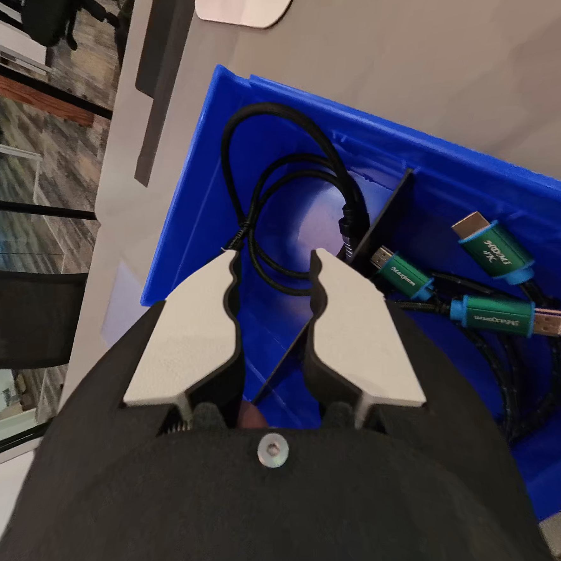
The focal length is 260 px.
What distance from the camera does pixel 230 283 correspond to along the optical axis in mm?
100

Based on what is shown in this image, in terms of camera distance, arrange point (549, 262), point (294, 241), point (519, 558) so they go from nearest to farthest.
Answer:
point (519, 558)
point (549, 262)
point (294, 241)

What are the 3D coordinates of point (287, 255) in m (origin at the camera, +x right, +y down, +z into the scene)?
(0.008, -0.026, 0.266)

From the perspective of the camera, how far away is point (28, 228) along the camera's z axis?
3.439 meters

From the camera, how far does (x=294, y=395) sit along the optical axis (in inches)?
9.20

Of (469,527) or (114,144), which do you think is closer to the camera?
(469,527)

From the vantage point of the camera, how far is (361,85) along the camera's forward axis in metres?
0.214

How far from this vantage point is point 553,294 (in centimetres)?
15.8

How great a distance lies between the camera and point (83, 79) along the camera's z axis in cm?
216.5

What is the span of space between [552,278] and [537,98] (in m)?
0.111

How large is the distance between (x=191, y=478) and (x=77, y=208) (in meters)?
3.149

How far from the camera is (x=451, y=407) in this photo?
61mm

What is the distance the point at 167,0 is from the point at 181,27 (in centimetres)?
6.1

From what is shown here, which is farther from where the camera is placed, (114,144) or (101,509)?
(114,144)

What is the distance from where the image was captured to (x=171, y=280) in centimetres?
25.5

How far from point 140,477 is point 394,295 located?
197 millimetres

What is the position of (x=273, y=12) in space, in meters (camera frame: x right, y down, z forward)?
(-0.007, -0.275, 0.253)

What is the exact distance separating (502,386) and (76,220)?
10.468 feet

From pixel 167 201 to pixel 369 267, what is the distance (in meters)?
0.334

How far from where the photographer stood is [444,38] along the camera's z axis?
179 millimetres

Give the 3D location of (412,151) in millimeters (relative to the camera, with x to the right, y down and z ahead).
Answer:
(61, -59, 117)

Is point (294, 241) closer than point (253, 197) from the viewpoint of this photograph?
No

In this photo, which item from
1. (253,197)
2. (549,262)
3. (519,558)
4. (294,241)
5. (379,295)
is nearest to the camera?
(519,558)
